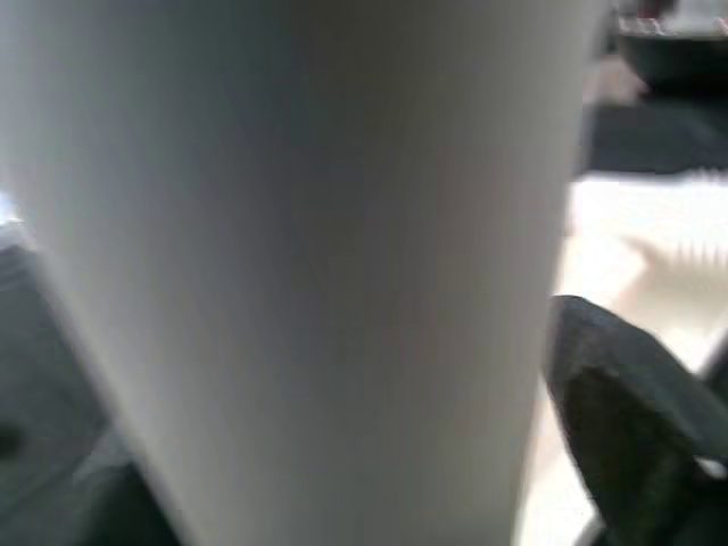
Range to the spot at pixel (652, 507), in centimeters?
6.1 cm
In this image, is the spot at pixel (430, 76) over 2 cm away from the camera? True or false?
True
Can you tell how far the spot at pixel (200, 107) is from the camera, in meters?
0.035 m
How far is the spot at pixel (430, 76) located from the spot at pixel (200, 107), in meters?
0.018 m
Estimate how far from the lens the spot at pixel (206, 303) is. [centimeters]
4.5 cm
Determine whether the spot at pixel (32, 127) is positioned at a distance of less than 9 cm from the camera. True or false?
True
